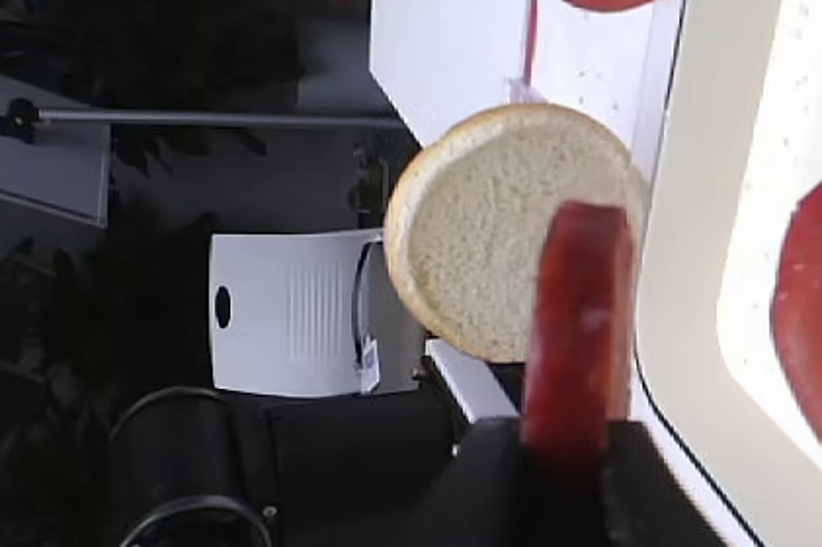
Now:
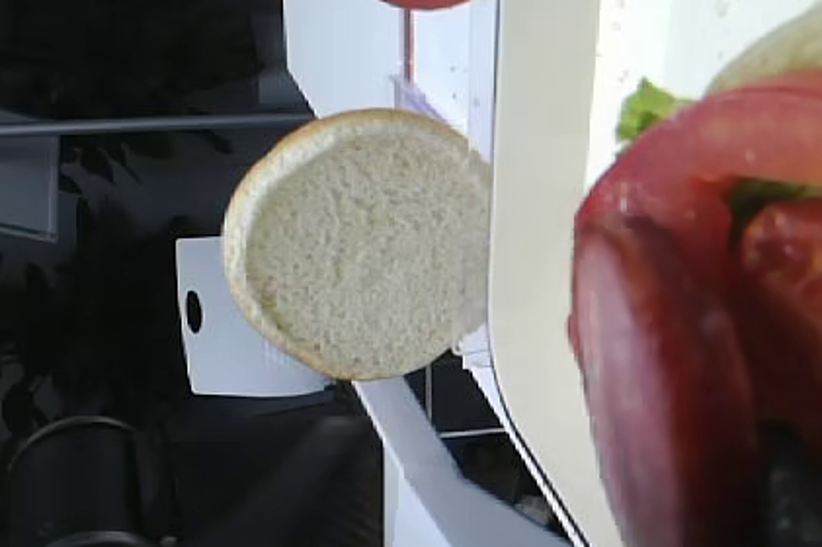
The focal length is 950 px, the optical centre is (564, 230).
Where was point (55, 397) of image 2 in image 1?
[72, 385]
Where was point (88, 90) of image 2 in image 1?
[131, 84]
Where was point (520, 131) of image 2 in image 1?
[688, 130]
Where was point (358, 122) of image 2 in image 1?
[525, 113]
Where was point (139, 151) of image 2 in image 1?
[174, 146]
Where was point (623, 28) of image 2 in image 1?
[804, 37]
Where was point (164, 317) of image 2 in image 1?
[189, 311]
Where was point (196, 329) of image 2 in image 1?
[224, 324]
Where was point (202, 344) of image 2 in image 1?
[224, 341]
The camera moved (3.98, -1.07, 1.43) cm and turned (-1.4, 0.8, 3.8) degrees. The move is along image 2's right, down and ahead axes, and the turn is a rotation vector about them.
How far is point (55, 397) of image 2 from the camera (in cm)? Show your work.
Same point in image 1: (72, 385)
Lens distortion: small
Without the rotation = (72, 385) rotated by (1.4, -0.8, -3.8) degrees = (68, 395)
Disparity in x = 68 - 55 = 13 px
Pixels from centre = 68 - 564 = -496 px
Depth = (focal length × move right - pixels from centre × move ahead) / disparity = (950 × 3.98 - (-496) × 1.43) / 13 = (3781 - (-709.28)) / 13 = 4490.28 / 13 = 345.4 cm
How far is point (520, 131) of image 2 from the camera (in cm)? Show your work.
Same point in image 1: (688, 130)
Lens distortion: small
Without the rotation = (688, 130) rotated by (1.4, -0.8, -3.8) degrees = (667, 99)
Disparity in x = 667 - 520 = 147 px
Pixels from centre = 667 - 564 = 103 px
Depth = (focal length × move right - pixels from centre × move ahead) / disparity = (950 × 3.98 - 103 × 1.43) / 147 = (3781 - 147.29) / 147 = 3633.71 / 147 = 24.7 cm
